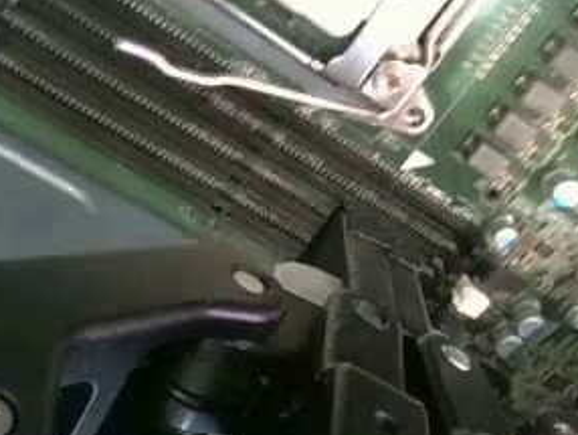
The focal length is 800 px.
### how far between point (455, 229) and the socket at (425, 23)
[millimetres] Format: JSON
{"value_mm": 61}

### how far between point (479, 249) and point (330, 270)
[millimetres] Format: JSON
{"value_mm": 96}

### how far between point (164, 387) and point (330, 130)
[millimetres] Format: JSON
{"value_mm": 118}

### how far between point (15, 122) and point (530, 183)
[millimetres] Format: JSON
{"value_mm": 139}

### Depth check: which is nearer the camera, point (164, 387) or point (530, 183)? Format: JSON
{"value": "point (164, 387)"}

### Tell me how far into the scene the socket at (425, 23) sits, measured from the camera. [millimetres] Format: JSON
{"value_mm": 198}

